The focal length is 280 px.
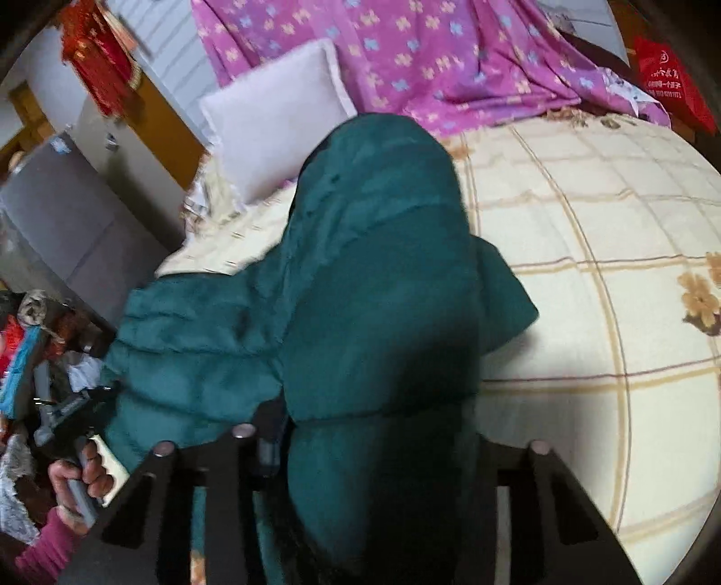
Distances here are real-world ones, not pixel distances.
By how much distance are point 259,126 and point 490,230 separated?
0.618 metres

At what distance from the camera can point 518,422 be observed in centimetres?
12.6

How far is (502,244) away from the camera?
0.685 ft

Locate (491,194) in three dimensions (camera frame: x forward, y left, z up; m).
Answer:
(0.255, -0.157, 0.124)

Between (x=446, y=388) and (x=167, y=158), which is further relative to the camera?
(x=167, y=158)

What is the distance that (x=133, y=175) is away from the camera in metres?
1.190

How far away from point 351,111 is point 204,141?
2.735 feet

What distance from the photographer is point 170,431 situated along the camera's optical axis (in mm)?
160

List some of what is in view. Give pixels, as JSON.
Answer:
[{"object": "bed cover", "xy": [609, 270]}, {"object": "grey cabinet", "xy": [59, 225]}]

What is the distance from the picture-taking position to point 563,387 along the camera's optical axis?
12.2 centimetres

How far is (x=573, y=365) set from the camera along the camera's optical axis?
12.5 cm

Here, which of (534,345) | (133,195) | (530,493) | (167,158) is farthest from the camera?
(133,195)

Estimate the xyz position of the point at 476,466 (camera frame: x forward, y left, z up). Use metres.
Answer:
(0.061, -0.035, -0.044)

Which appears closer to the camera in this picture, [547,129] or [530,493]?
[530,493]

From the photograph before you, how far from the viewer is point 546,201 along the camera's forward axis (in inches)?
8.23

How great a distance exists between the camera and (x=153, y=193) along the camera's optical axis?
130.2 cm

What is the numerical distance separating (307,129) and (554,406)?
2.250 ft

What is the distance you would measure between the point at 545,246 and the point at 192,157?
55.90 inches
